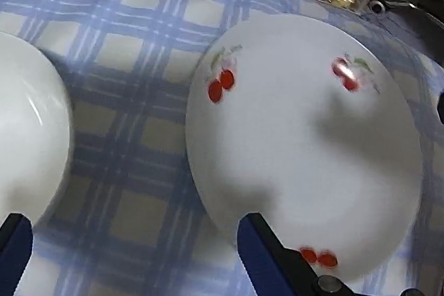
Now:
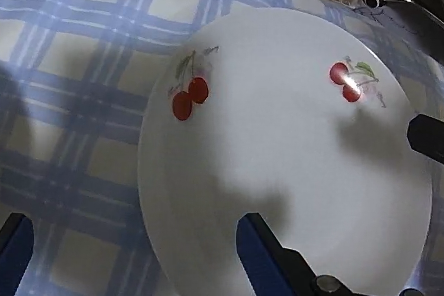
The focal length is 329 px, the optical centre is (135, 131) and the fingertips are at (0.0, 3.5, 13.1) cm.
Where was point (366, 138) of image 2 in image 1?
[364, 121]
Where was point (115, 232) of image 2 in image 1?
[165, 191]
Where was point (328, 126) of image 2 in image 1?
[331, 110]
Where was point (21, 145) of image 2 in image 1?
[81, 124]
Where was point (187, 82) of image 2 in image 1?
[219, 73]
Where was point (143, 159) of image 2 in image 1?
[189, 128]
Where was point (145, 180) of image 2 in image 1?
[191, 144]
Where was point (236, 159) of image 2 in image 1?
[257, 135]
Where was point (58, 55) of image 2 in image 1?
[109, 52]
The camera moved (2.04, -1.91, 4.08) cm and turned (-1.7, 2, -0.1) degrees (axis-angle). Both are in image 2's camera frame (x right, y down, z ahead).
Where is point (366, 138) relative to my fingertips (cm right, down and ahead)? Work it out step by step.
In image 1: (364, 121)
Lens distortion: too large to triangulate
Estimated depth ~ 17.5 cm
Right of the camera ~ 15.0 cm
Down from the camera ~ 0.4 cm
Offset = (right, down, depth) - fingertips = (15.0, 0.4, 17.5) - (0.0, 3.5, 13.1) = (15.0, -3.1, 4.4) cm
If I closed now, would that point be between the fingertips? no
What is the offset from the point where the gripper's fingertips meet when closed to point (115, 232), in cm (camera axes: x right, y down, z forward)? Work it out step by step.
In image 1: (165, 191)
Lens distortion: small
With the camera's turn undone = (165, 191) rotated by (1.7, -2, 0.1) degrees = (153, 181)
Shift in y = 181 - 232 = -51 px
Pixels from centre = 181 - 131 = 50 px
Depth = (focal length * move down - pixels from centre * move ahead) / shift = (329 * (-1.91) - 50 * 4.08) / (-51) = (-628.39 - 204) / (-51) = -832.39 / (-51) = 16.3 cm
Right of the camera ~ -1.0 cm
Down from the camera ~ 5.2 cm
Offset = (right, down, depth) - fingertips = (-1.0, 5.2, 16.3) - (0.0, 3.5, 13.1) = (-1.0, 1.7, 3.2) cm
If I closed now, would that point be between the fingertips? no
